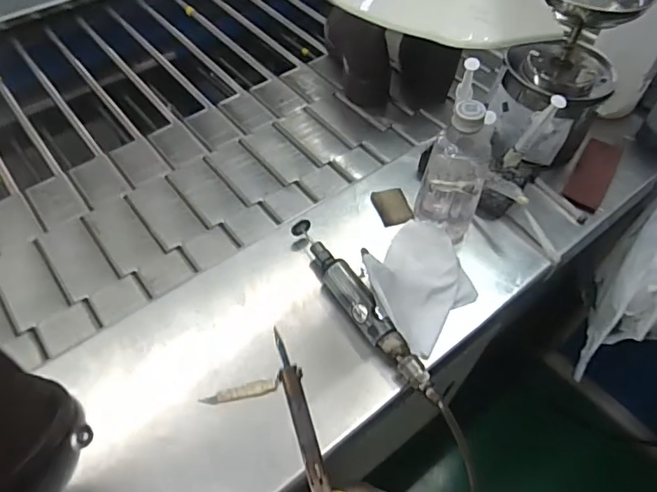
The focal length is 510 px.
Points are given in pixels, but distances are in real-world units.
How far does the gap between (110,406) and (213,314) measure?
0.136m

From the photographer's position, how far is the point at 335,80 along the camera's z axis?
919 mm

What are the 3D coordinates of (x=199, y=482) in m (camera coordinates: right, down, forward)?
(-0.118, 0.215, 0.460)

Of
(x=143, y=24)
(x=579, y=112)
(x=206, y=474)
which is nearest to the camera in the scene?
(x=206, y=474)

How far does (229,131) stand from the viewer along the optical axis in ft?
2.685

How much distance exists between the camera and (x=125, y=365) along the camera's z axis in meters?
0.529

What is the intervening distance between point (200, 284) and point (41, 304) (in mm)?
197

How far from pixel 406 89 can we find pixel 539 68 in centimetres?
29.6

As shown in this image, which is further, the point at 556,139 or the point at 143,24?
the point at 143,24

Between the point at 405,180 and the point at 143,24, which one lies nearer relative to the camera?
the point at 405,180

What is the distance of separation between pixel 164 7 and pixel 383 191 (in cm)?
79.0

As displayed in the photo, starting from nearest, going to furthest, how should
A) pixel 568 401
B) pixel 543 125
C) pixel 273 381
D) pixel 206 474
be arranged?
pixel 206 474 < pixel 273 381 < pixel 543 125 < pixel 568 401

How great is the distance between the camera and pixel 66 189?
28.77 inches

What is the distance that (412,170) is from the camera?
2.307 ft

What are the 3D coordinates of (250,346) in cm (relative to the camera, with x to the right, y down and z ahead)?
(-8.3, 10.6, 53.9)

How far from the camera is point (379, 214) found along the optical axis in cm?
65.0

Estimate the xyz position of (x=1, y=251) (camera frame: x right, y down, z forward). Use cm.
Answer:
(-43.0, 0.7, 66.1)

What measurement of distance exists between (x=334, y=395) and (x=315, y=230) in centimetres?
21.1

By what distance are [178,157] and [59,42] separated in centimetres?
45.5

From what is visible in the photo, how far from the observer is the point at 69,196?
72.4 cm

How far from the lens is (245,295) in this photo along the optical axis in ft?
1.906

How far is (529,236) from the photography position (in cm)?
64.4

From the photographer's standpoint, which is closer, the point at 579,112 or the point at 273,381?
the point at 273,381
